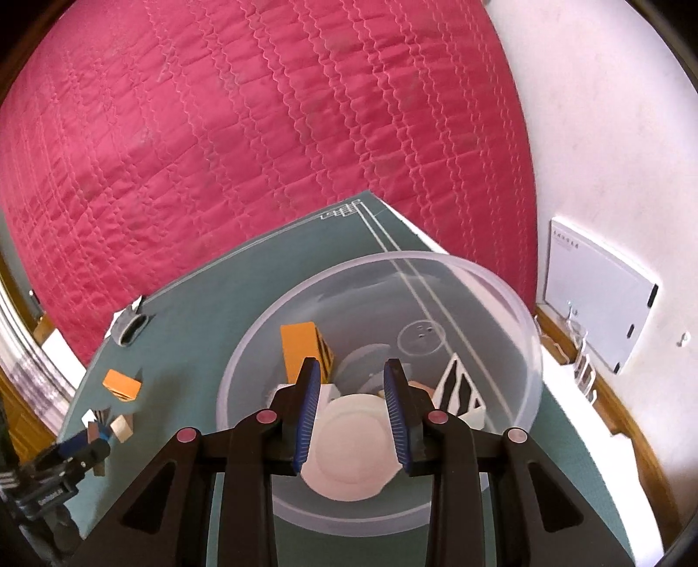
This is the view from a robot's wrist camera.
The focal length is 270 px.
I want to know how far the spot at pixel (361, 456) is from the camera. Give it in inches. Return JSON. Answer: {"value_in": 5}
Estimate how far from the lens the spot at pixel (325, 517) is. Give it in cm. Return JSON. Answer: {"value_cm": 9}
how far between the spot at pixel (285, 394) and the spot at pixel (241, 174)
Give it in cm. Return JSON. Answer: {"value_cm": 54}
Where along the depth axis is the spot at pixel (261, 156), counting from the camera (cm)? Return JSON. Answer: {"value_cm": 48}
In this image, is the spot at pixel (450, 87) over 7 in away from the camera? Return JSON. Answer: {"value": true}
